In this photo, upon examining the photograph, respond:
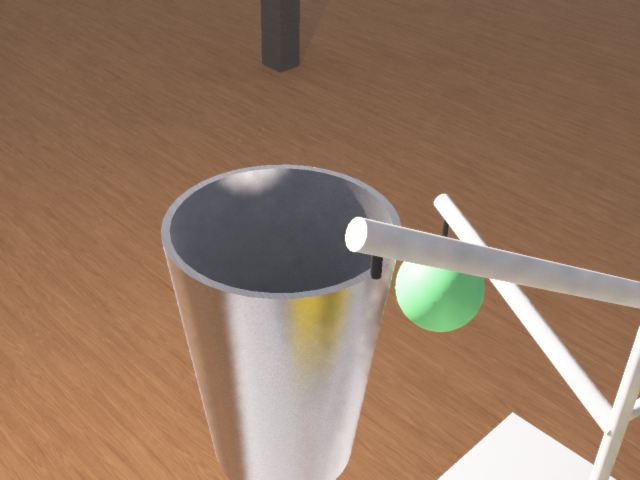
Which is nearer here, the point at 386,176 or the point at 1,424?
the point at 1,424

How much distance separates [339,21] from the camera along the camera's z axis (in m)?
3.83

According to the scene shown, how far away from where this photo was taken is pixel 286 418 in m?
0.29

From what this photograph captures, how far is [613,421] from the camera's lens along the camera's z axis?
0.38m

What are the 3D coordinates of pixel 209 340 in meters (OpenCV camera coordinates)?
(-0.037, 0.034, 0.272)

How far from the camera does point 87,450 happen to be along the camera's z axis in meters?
1.68

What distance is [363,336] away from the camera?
0.28 metres

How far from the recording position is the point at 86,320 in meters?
2.02

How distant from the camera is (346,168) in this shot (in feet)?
8.78

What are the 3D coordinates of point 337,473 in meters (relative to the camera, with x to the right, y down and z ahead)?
(0.007, 0.096, 0.329)

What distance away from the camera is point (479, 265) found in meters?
0.27

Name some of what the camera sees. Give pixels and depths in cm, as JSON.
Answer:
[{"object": "ball", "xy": [438, 296], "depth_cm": 49.1}]

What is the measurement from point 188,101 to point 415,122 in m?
0.87

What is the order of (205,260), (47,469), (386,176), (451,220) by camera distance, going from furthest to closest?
(386,176) → (47,469) → (451,220) → (205,260)

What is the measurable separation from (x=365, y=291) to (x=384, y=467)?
4.851 ft

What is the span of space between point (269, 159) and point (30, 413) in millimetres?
1244

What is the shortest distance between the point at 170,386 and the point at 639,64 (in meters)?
2.61

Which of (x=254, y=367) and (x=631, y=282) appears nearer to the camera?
(x=254, y=367)
